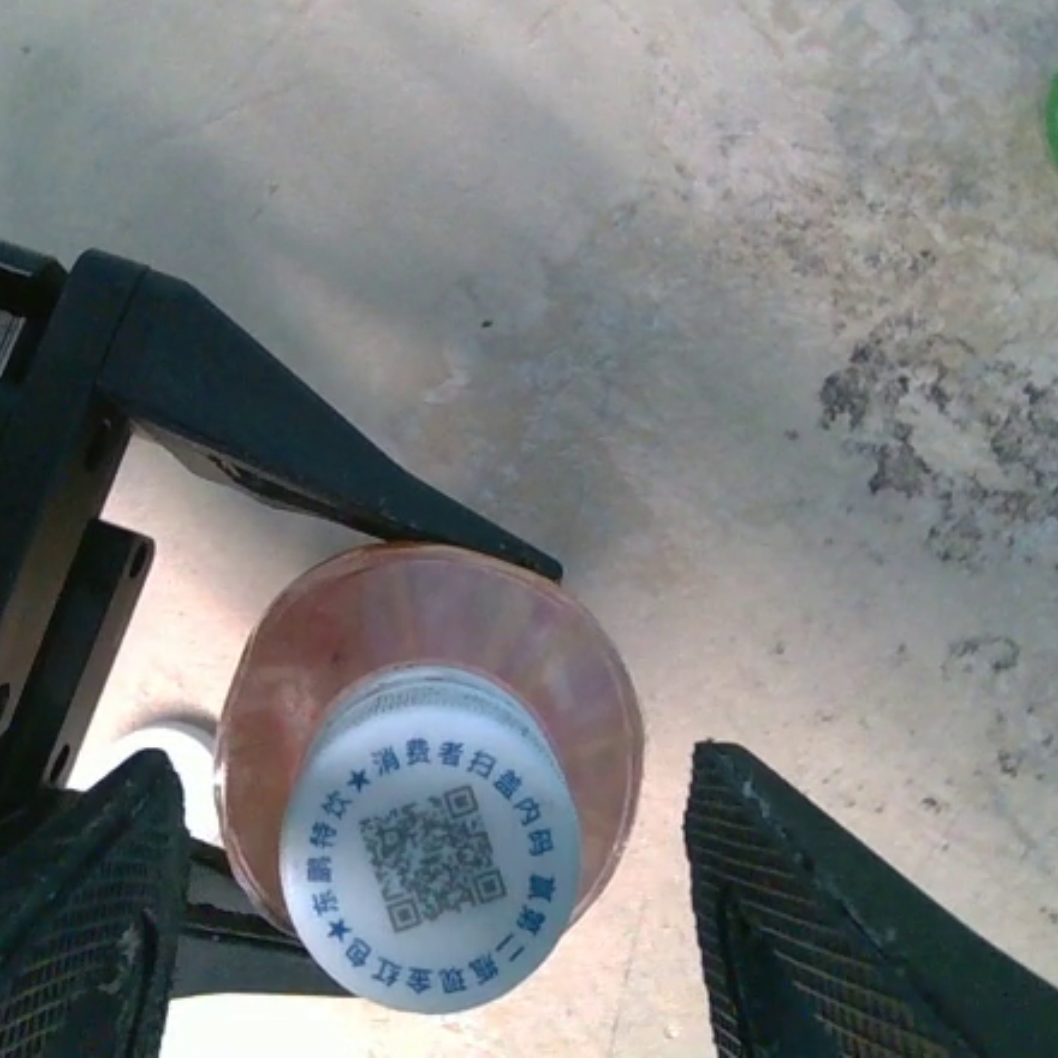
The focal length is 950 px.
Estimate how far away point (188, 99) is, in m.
0.304
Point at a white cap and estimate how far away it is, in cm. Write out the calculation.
Pixel: (431, 859)
Endpoints: (431, 667), (431, 1011)
Size in pixels = 1011 - 667 = 344 px
True size ≈ 3.4 cm
Depth = focal length · true size / size in pixels = 950 · 3.4 / 344 = 9.4 cm
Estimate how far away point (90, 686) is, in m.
0.175
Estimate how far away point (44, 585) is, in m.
0.137
